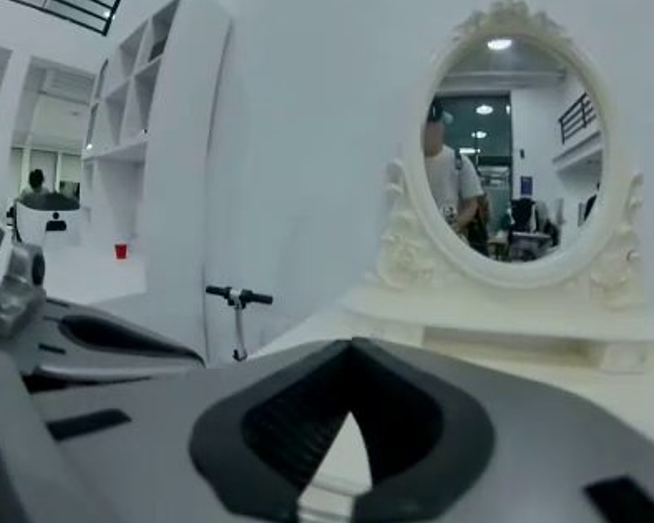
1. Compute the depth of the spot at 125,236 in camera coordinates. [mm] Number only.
1222
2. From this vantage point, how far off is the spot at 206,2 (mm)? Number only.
635
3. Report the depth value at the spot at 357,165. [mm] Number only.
638
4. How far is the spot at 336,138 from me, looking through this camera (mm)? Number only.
653
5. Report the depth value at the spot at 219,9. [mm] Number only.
692
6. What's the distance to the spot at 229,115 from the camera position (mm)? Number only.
820
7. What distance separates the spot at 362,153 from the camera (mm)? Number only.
626
